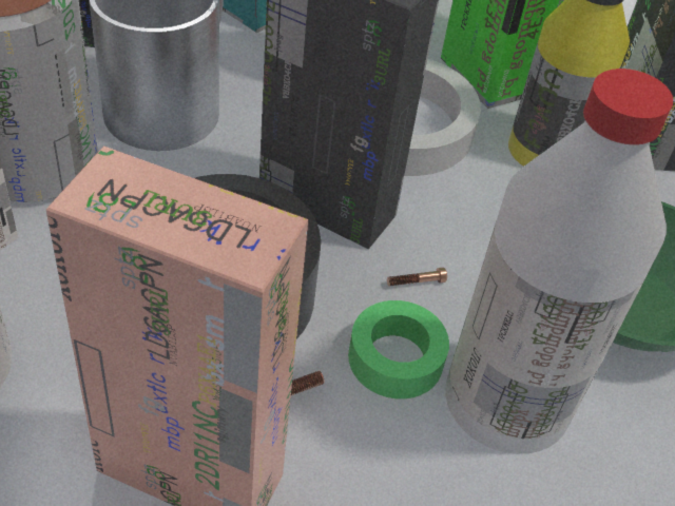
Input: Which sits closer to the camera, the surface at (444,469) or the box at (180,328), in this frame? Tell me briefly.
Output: Should be the box at (180,328).
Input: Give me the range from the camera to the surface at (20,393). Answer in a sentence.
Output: It's about 48.3 cm away.
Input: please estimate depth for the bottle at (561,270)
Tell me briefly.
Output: Somewhere near 38.6 cm.
